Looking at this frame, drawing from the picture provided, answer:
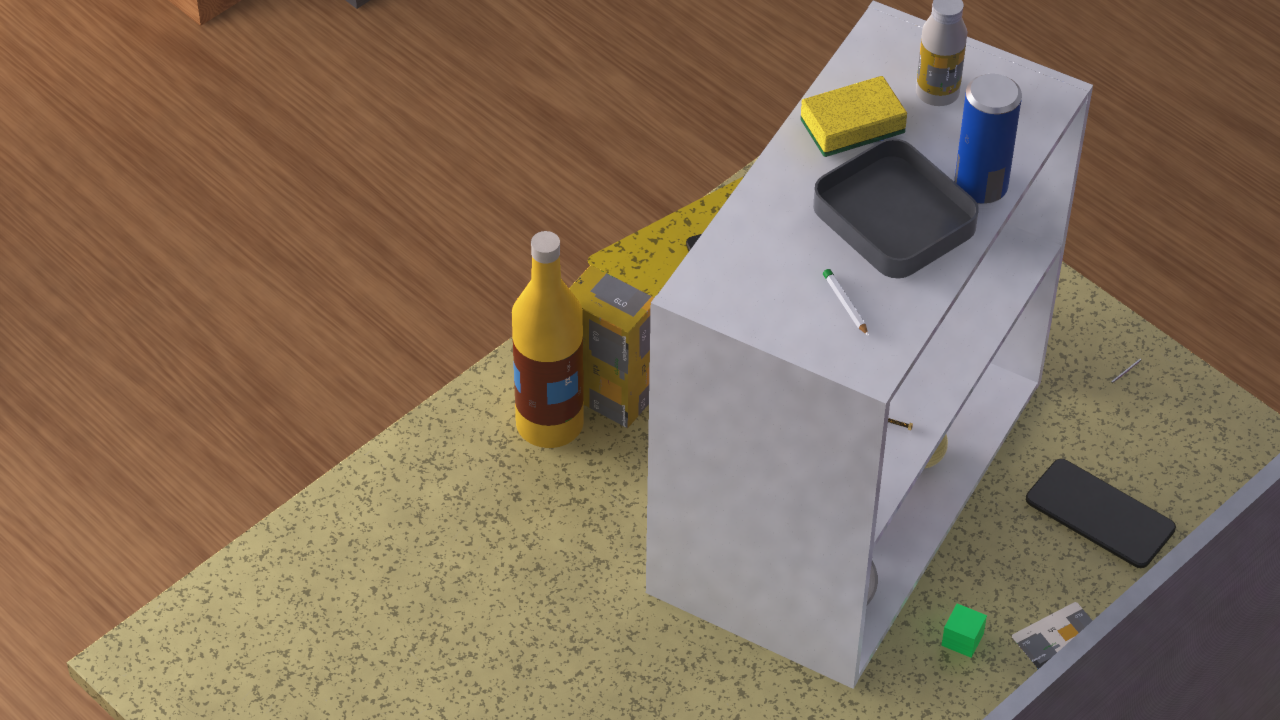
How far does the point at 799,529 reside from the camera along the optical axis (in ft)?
9.849

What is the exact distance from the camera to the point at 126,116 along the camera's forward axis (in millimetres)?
4589

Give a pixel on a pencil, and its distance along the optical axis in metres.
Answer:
(845, 300), 2.857 metres

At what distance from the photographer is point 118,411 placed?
422.5cm

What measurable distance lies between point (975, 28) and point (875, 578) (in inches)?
68.06

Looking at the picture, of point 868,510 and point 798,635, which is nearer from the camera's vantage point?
point 868,510

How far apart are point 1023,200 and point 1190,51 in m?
1.586

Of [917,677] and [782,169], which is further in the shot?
[917,677]

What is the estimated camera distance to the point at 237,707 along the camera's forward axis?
313.5 centimetres

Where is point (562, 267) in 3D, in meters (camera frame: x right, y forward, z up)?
(-0.113, 4.402, 0.135)

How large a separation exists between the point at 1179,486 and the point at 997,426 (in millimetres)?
210

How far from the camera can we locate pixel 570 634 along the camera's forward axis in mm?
3197

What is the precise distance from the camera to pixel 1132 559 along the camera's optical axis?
10.681 ft

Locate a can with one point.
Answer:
[988, 137]

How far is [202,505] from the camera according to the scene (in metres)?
4.122

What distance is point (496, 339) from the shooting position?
14.155 ft

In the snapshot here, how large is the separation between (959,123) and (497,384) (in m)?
0.675

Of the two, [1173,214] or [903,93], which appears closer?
[903,93]

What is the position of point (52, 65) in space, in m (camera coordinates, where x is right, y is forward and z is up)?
(-0.905, 4.657, 0.454)
